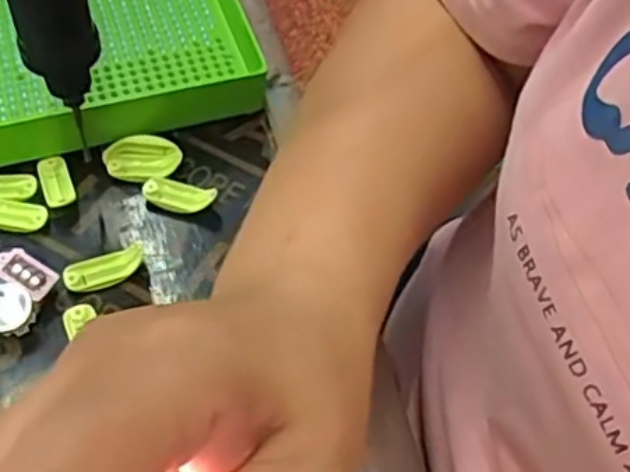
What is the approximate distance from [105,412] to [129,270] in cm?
24.9

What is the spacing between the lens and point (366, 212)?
283 mm

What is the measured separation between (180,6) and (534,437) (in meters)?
0.352

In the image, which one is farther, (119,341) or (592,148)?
(592,148)

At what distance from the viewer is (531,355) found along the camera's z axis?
0.273 meters

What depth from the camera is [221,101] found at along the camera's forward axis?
449 mm

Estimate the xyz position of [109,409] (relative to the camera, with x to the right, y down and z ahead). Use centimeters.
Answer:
(-4.2, 3.6, 16.3)

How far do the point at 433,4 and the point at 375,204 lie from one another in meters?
0.105

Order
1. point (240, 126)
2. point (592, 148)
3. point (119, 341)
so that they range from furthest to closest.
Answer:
point (240, 126), point (592, 148), point (119, 341)

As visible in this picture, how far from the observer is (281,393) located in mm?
191

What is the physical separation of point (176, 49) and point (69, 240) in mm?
141

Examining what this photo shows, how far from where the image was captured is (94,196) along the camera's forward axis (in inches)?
17.12

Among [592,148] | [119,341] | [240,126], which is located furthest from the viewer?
[240,126]

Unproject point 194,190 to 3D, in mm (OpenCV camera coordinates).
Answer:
(-66, -25, 433)

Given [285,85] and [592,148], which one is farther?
[285,85]

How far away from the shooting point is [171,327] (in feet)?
0.604

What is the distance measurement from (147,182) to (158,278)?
0.058 metres

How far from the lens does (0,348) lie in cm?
38.4

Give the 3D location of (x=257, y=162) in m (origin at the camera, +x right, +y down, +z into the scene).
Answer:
(-0.033, -0.042, 0.460)

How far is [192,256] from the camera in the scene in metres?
0.421

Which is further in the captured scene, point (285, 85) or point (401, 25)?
point (285, 85)

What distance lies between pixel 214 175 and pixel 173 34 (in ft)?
0.344

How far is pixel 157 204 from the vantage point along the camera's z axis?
17.13 inches
